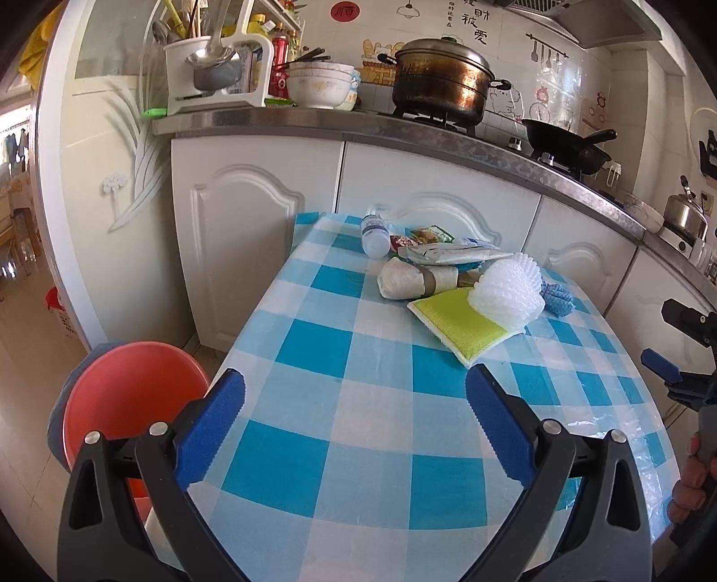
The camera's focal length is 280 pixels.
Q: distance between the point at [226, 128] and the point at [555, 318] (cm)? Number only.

68

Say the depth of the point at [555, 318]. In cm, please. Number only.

35

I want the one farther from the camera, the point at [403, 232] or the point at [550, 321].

point at [403, 232]

